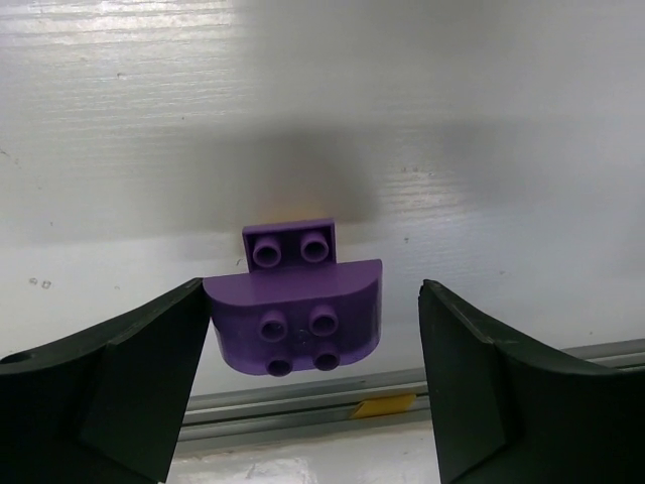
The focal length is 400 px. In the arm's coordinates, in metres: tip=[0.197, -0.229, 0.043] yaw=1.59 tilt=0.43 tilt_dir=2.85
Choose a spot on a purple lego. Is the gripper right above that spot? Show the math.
Purple lego: pixel (303, 312)
Going straight down, the gripper lands at: (306, 289)
Gap right in the image ≈ -0.003 m
Gap up in the image ≈ 0.006 m (measured parallel to the ground, though from here the point appears below the landing spot)
Image right, in the arm's axes = (cos(yaw), sin(yaw)) = (cos(1.59), sin(1.59)) = (-0.019, 1.000)
Image up, in the arm's axes = (-sin(yaw), cos(yaw)) = (-1.000, -0.019)
Move = gap right * image right + gap up * image up = -0.003 * (-0.019, 1.000) + 0.006 * (-1.000, -0.019) = (-0.006, -0.003) m
Target = tip + move = (0.197, -0.229) + (-0.006, -0.003) = (0.191, -0.232) m
Distance to move = sqrt((-0.006)^2 + (-0.003)^2) = 0.007 m
Lined up (within 0.02 m)? 0.007 < 0.02, so yes
